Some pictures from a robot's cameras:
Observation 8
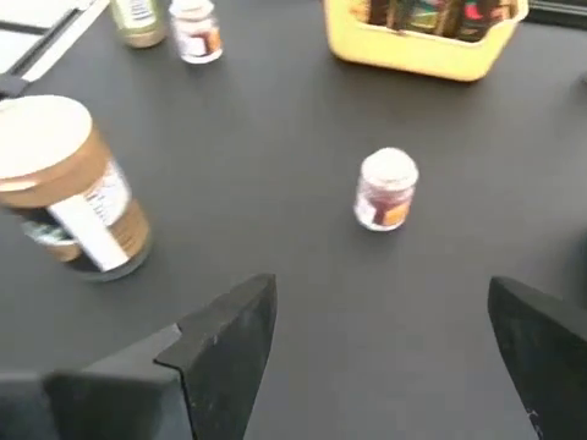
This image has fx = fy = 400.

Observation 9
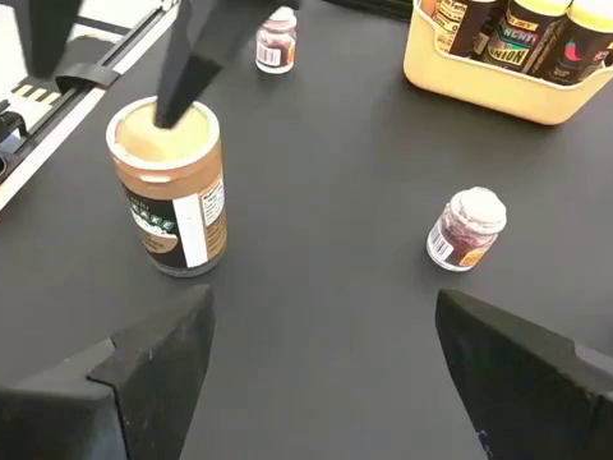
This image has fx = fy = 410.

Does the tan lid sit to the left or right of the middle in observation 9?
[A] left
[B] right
A
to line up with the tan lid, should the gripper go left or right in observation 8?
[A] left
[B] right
A
